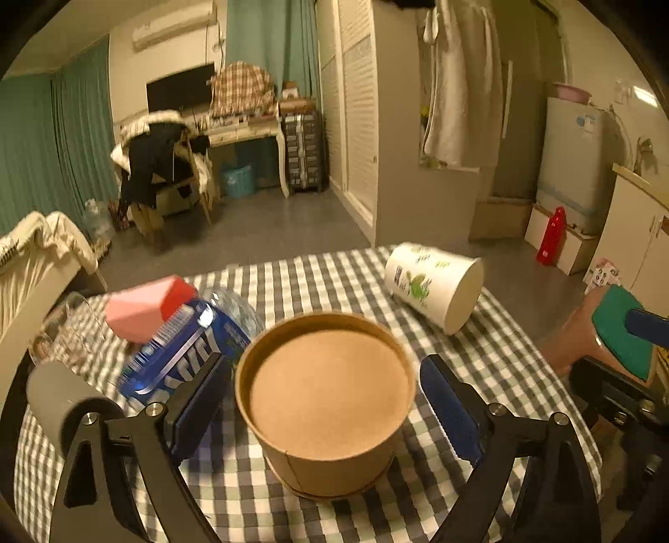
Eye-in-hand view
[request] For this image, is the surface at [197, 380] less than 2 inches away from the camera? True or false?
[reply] False
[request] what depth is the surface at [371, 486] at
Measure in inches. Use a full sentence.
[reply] From the lens, the surface at [371, 486] is about 4.8 inches away.
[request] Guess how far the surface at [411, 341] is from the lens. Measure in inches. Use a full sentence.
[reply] Looking through the camera, the surface at [411, 341] is about 8.7 inches away.
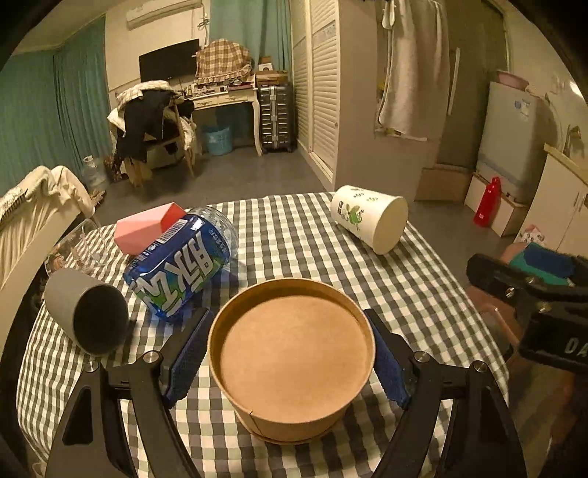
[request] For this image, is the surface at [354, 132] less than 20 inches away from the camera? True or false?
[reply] False
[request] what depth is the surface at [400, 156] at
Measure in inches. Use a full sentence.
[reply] From the lens, the surface at [400, 156] is about 45.7 inches away.
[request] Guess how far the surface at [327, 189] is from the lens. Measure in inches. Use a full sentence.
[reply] Looking through the camera, the surface at [327, 189] is about 58.3 inches away.
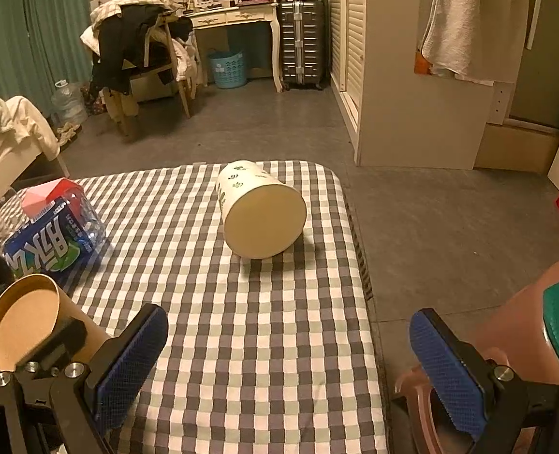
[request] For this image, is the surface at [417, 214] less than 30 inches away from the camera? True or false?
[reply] False
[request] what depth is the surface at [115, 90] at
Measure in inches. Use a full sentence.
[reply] From the lens, the surface at [115, 90] is about 59.6 inches away.
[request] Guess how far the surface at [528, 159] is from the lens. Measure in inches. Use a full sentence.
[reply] Looking through the camera, the surface at [528, 159] is about 46.4 inches away.
